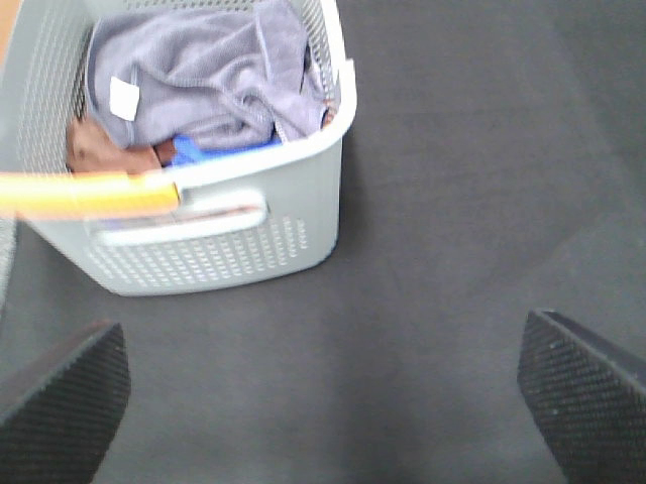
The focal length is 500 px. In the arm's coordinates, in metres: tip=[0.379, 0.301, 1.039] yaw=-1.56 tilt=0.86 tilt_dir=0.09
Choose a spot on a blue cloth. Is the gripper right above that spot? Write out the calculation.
Blue cloth: at (197, 151)
Where the gripper would land: (345, 447)
Offset right in the picture ≈ -0.137 m
Offset up in the picture ≈ 0.254 m
Picture right, in the arm's axes = (cos(yaw), sin(yaw)) = (cos(-1.56), sin(-1.56)) = (0.011, -1.000)
Picture up, in the arm's axes = (-sin(yaw), cos(yaw)) = (1.000, 0.011)
Move = offset right · picture right + offset up · picture up = -0.137 · (0.011, -1.000) + 0.254 · (1.000, 0.011) = (0.252, 0.140) m
Goal = tip + move = (0.379, 0.301) + (0.252, 0.140) = (0.631, 0.441) m
Length of the move = √(0.252² + 0.140²) = 0.288 m
Lined up (within 0.02 m)? 0.288 ≥ 0.02, so no
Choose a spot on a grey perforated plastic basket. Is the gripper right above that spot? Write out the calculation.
Grey perforated plastic basket: at (253, 237)
Where the gripper would land: (345, 447)
Offset right in the picture ≈ -0.067 m
Offset up in the picture ≈ 0.139 m
Picture right, in the arm's axes = (cos(yaw), sin(yaw)) = (cos(-1.56), sin(-1.56)) = (0.011, -1.000)
Picture up, in the arm's axes = (-sin(yaw), cos(yaw)) = (1.000, 0.011)
Move = offset right · picture right + offset up · picture up = -0.067 · (0.011, -1.000) + 0.139 · (1.000, 0.011) = (0.138, 0.069) m
Goal = tip + move = (0.379, 0.301) + (0.138, 0.069) = (0.517, 0.370) m
Length of the move = √(0.138² + 0.069²) = 0.154 m
Lined up (within 0.02 m)? 0.154 ≥ 0.02, so no
